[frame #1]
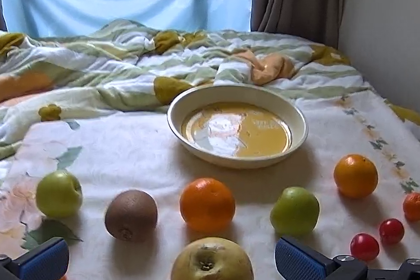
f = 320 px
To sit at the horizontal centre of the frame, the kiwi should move right.
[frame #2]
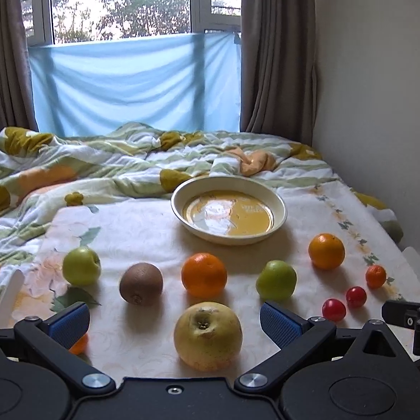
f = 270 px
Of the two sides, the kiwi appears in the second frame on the left.
